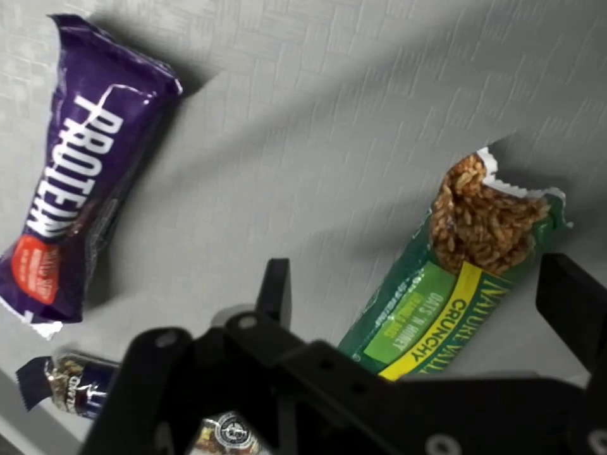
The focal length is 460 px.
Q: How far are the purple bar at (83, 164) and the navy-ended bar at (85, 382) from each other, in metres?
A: 0.132 metres.
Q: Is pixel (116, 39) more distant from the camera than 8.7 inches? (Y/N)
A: N.
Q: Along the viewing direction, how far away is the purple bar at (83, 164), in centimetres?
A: 17.5 centimetres.
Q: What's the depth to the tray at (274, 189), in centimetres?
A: 19.4 centimetres.
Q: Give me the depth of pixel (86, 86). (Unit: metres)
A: 0.166 metres.
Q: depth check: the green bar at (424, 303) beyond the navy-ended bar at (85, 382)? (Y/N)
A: N.
